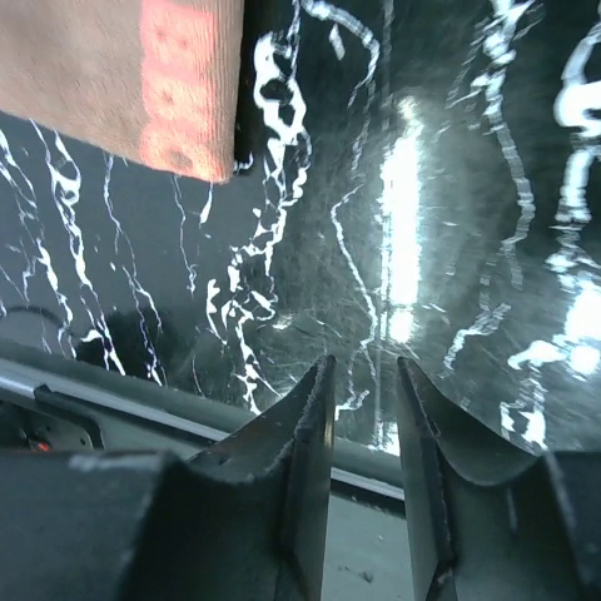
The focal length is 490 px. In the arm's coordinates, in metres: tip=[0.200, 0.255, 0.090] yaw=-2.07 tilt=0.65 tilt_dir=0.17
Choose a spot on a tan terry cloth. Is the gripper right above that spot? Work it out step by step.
Tan terry cloth: pixel (133, 78)
Going straight down, the gripper lands at: (445, 287)
Offset right in the picture: about -0.141 m
Offset up in the picture: about 0.090 m
Picture right, in the arm's axes = (cos(yaw), sin(yaw)) = (cos(-2.07), sin(-2.07)) = (-0.479, -0.878)
Picture up, in the arm's axes = (-sin(yaw), cos(yaw)) = (0.878, -0.479)
Move = offset right * picture right + offset up * picture up = -0.141 * (-0.479, -0.878) + 0.090 * (0.878, -0.479) = (0.147, 0.081) m
Goal = tip + move = (0.200, 0.255) + (0.147, 0.081) = (0.347, 0.336) m
Distance to move = sqrt(0.147^2 + 0.081^2) = 0.168 m
Lined up (within 0.02 m)? 0.168 >= 0.02, so no
